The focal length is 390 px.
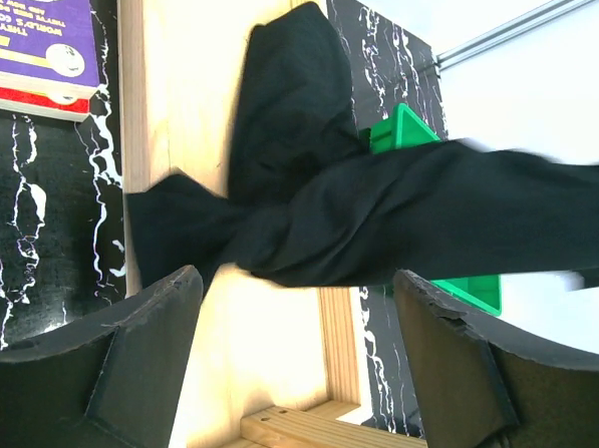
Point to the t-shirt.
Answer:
(383, 214)

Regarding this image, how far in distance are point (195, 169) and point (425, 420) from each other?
1.026 ft

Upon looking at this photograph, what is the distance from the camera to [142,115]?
30.5 cm

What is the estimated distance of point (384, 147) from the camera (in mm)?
565

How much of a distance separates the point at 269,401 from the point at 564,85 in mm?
809

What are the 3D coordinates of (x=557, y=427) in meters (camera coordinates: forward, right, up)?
(0.058, 0.039, -0.031)

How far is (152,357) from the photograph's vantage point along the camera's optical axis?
0.100 meters

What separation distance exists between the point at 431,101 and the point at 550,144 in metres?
0.255

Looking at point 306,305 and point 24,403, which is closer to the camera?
point 24,403

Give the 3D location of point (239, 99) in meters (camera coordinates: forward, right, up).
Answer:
(0.399, -0.061, 0.127)

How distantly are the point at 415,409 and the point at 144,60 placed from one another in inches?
22.45

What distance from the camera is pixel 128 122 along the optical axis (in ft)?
1.057

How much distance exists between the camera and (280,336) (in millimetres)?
412

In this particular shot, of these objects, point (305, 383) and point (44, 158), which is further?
point (305, 383)

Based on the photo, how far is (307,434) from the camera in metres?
0.308

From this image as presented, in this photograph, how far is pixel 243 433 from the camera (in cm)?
35.4

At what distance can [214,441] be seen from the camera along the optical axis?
0.339m

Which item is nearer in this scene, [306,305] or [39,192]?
[39,192]
